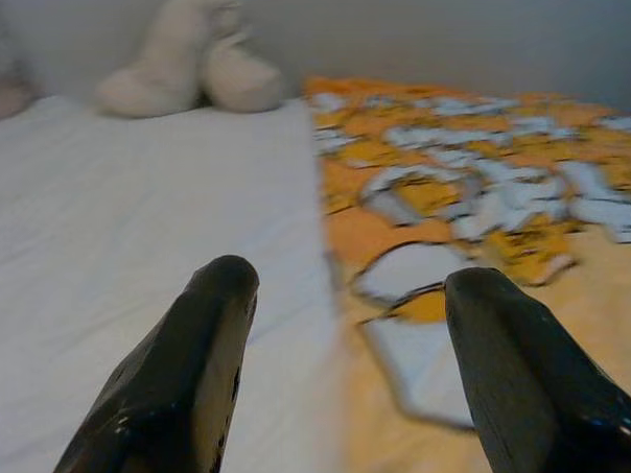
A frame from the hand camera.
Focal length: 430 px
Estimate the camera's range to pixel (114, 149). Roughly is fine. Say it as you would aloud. Eighty-four centimetres
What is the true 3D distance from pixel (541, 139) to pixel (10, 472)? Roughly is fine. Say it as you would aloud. Ninety-four centimetres
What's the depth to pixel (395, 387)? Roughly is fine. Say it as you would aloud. Thirty-one centimetres
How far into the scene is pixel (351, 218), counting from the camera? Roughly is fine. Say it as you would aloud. Fifty-six centimetres
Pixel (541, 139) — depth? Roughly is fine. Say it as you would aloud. Eighty-five centimetres
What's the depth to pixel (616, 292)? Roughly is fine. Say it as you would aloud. Forty centimetres
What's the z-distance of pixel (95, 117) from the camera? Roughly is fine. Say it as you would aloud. One hundred two centimetres
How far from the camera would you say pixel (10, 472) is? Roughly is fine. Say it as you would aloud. Twenty-eight centimetres
